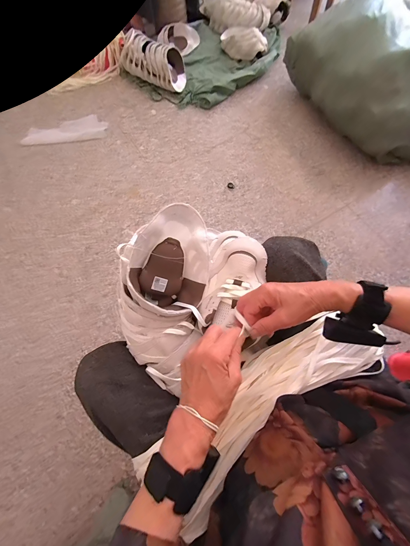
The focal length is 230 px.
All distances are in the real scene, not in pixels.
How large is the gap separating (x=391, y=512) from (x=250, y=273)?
30.9cm

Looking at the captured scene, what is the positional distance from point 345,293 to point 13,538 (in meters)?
0.986

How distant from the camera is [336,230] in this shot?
935mm

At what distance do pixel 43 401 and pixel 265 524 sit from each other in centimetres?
83.1

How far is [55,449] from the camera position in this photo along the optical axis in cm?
70.5

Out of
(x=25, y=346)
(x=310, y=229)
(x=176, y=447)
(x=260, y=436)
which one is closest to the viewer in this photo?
(x=176, y=447)

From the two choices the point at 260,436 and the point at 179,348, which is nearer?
the point at 260,436

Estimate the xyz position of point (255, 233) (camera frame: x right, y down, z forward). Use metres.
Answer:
(0.204, -0.162, 0.954)

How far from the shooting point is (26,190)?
1.055 metres

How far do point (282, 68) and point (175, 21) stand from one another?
63.8 cm

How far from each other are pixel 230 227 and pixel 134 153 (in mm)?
595

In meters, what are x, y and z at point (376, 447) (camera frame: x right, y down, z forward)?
(0.155, 0.158, 0.211)

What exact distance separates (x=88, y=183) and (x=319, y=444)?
47.43 inches

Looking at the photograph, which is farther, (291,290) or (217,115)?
(217,115)

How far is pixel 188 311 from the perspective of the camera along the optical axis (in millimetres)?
416

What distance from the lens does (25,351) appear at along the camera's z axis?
798 millimetres

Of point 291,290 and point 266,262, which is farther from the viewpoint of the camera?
point 266,262

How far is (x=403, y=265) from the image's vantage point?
0.873 metres

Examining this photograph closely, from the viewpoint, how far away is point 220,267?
0.440 metres

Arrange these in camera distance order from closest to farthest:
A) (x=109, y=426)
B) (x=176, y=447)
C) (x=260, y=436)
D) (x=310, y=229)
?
1. (x=176, y=447)
2. (x=260, y=436)
3. (x=109, y=426)
4. (x=310, y=229)

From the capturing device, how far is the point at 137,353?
415 mm

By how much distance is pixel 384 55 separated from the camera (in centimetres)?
78.3

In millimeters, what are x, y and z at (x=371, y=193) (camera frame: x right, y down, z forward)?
(696, -334, 979)
